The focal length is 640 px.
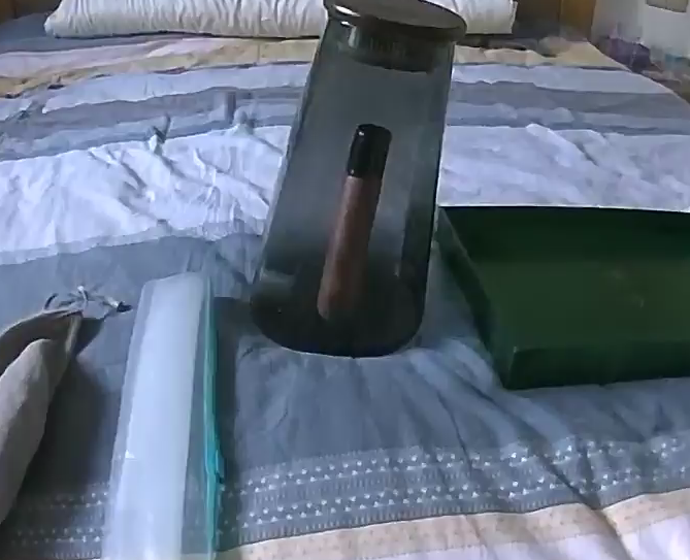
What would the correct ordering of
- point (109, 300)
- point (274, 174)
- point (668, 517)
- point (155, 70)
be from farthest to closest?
1. point (155, 70)
2. point (274, 174)
3. point (109, 300)
4. point (668, 517)

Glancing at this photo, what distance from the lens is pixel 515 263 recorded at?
55.4 cm

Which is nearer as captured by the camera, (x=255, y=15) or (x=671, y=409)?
(x=671, y=409)

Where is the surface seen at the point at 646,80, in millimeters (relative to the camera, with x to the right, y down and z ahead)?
(633, -468, 1265)

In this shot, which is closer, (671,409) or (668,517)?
(668,517)

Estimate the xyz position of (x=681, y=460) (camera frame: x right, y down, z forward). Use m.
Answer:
(0.210, 0.106, 0.353)

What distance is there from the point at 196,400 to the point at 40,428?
0.331 feet

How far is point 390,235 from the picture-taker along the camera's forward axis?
409 millimetres

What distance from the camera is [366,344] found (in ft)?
1.44

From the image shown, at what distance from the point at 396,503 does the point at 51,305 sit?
13.35 inches

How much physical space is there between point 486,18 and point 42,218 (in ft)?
3.54

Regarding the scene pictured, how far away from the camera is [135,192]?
0.70m

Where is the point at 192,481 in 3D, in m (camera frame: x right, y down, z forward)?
(-0.086, 0.108, 0.338)

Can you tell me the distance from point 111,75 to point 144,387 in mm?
1044

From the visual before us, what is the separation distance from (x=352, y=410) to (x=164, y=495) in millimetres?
126

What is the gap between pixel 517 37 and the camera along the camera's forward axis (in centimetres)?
146.3

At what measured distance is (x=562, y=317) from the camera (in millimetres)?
483

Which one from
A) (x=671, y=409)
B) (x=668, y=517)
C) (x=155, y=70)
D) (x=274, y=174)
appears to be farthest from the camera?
(x=155, y=70)

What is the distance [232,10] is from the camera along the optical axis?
1329 millimetres

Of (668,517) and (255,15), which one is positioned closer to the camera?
(668,517)

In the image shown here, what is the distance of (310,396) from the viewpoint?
40.4 cm

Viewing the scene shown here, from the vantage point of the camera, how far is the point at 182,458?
350 millimetres

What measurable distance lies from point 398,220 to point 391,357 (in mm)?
96
